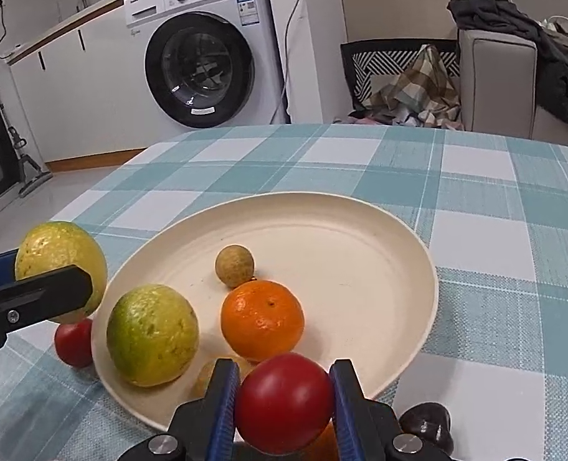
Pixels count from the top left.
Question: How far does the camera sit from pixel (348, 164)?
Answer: 0.406 m

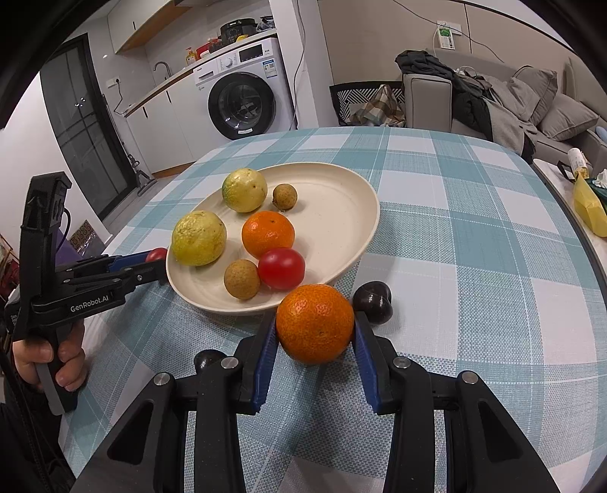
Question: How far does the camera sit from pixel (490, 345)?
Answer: 0.109 m

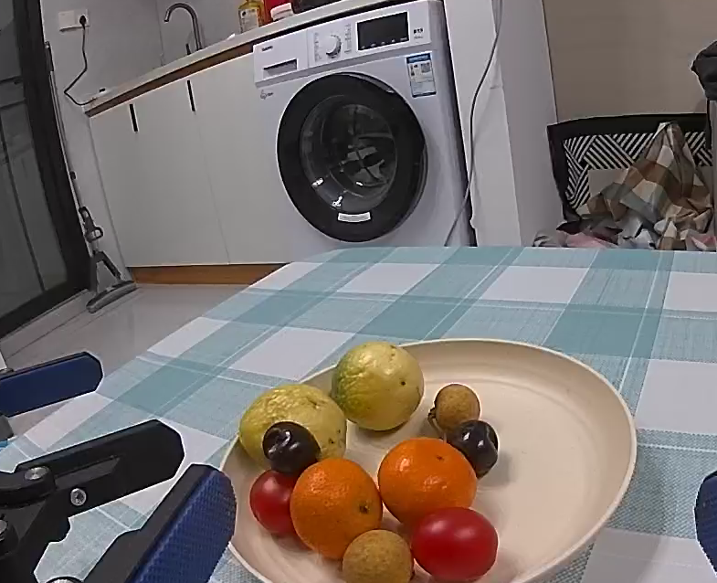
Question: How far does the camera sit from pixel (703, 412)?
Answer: 0.250 m

